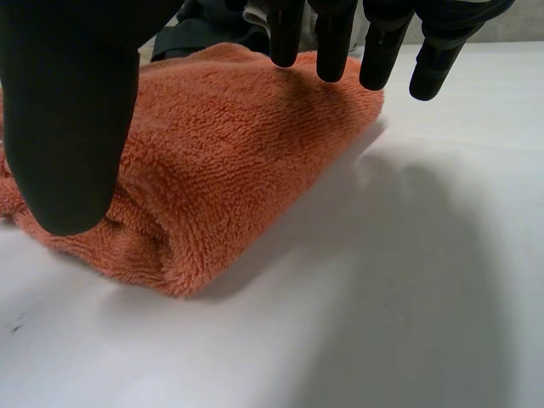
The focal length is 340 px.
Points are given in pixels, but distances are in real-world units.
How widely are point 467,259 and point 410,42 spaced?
2.242ft

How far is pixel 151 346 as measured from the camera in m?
0.120

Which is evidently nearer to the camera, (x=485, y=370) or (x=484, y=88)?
(x=485, y=370)

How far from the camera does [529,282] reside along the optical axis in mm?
115

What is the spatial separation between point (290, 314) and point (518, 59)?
1.599 ft

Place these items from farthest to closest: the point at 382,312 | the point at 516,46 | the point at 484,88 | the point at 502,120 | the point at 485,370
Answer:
the point at 516,46
the point at 484,88
the point at 502,120
the point at 382,312
the point at 485,370

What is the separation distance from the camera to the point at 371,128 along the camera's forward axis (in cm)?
24.6

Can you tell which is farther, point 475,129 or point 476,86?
point 476,86

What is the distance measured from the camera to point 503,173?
170 mm

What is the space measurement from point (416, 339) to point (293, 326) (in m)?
0.040

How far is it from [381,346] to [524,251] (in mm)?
69

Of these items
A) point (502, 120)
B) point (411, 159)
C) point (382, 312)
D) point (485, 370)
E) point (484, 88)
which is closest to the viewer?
point (485, 370)

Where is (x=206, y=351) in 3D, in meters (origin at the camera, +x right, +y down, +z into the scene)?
(-0.021, 0.052, 0.115)

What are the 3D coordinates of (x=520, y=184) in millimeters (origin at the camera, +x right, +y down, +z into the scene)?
(122, -8, 160)

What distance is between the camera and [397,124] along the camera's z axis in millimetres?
247

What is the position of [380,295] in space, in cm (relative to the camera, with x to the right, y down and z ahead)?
(4.1, 3.4, 12.2)

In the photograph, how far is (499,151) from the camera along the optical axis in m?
0.192

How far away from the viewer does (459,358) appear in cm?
9.9

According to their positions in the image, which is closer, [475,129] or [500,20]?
[475,129]

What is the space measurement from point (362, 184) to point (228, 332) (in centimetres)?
10.6

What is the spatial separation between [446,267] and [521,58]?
17.33 inches

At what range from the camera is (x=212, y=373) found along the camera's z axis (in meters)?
0.108

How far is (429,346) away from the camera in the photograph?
0.340ft
